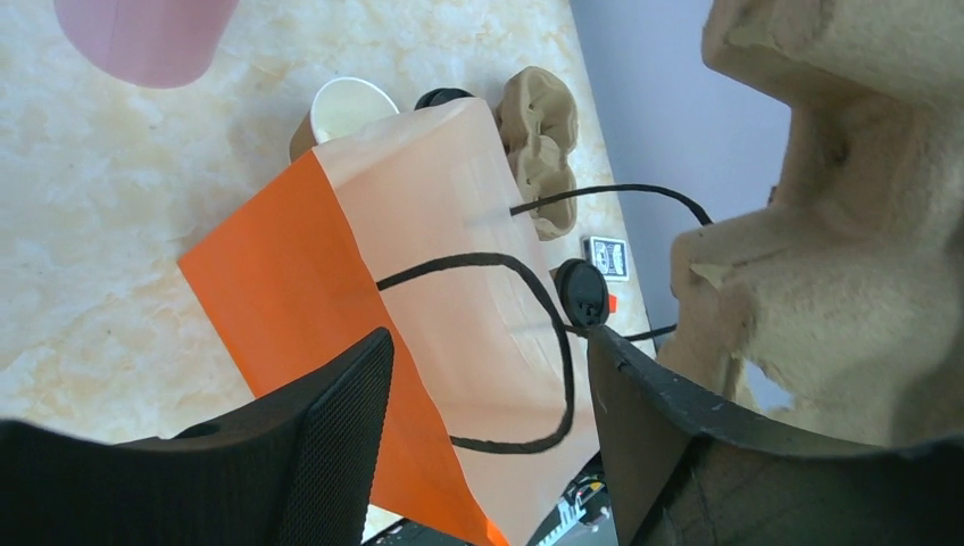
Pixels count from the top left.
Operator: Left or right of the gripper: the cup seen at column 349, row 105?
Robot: left
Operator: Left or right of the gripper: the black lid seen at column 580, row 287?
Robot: right
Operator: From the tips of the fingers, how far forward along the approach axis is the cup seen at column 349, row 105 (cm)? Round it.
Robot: around 32 centimeters
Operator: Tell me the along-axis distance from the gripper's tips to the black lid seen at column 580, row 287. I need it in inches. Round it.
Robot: around 11 inches
